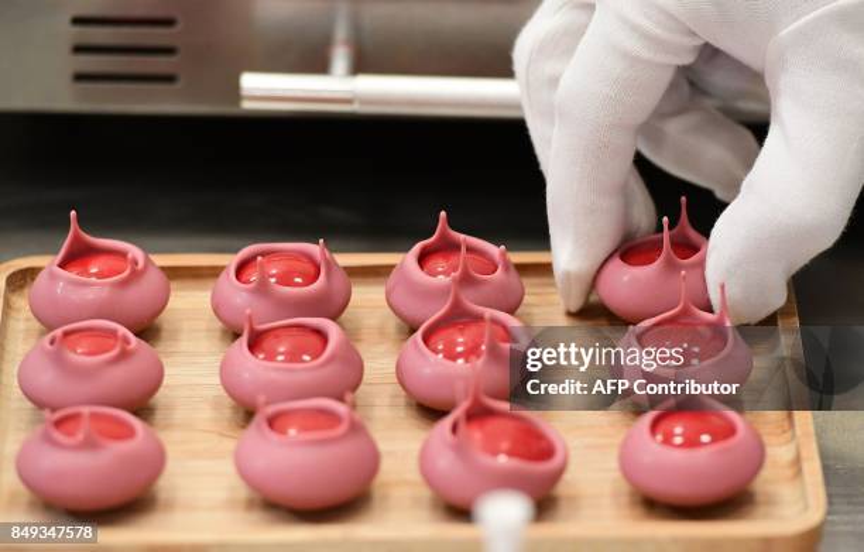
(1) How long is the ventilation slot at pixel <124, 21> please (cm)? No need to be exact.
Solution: 3
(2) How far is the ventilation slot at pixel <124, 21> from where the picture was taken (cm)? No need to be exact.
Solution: 71
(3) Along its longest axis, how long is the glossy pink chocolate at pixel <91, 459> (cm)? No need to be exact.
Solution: 4
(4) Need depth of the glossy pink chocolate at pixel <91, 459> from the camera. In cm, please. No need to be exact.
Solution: 57
